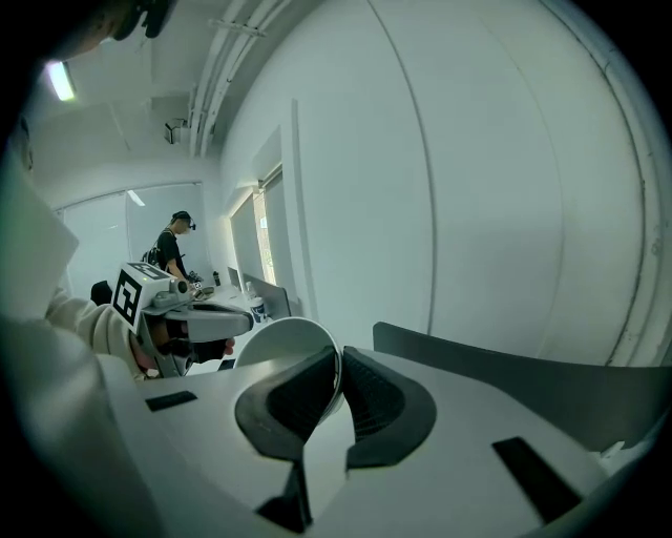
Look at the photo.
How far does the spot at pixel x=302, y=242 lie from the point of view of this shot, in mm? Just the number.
625
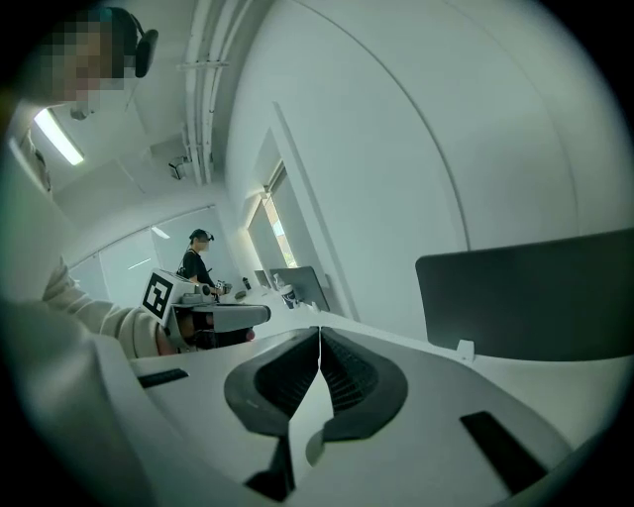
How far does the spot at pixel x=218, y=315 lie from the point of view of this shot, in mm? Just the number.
166
